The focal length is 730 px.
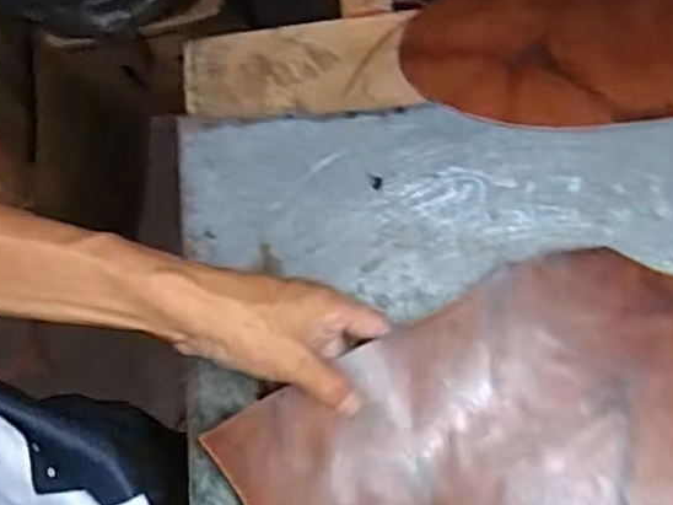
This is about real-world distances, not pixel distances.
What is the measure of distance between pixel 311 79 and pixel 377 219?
0.120 meters

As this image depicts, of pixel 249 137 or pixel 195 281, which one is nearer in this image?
pixel 195 281

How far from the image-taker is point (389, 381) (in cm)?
44.5

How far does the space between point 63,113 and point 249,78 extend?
43.61 inches

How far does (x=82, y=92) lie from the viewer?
151.3 centimetres

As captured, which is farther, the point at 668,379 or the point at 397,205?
the point at 397,205

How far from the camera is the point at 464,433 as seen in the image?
44.3 centimetres

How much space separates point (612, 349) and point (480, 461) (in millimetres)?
112

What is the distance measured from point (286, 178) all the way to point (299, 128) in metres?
0.039

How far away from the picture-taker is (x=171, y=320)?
391mm

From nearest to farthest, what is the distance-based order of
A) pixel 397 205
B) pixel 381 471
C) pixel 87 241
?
pixel 87 241 → pixel 381 471 → pixel 397 205

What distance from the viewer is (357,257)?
1.631ft

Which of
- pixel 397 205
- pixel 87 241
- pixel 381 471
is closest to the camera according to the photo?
pixel 87 241

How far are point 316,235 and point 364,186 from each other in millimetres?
48

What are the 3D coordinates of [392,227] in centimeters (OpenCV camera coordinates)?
(3.9, -1.7, 50.1)

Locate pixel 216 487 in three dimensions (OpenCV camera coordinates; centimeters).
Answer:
(-7.2, 14.3, 45.2)

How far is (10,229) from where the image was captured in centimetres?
37.3

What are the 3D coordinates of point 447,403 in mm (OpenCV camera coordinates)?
(68, 93, 446)

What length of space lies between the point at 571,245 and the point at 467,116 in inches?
4.67

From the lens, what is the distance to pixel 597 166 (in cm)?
49.9

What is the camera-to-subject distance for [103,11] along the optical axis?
1300 millimetres

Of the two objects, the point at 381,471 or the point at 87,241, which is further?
the point at 381,471

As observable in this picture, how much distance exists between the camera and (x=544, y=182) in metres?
0.498
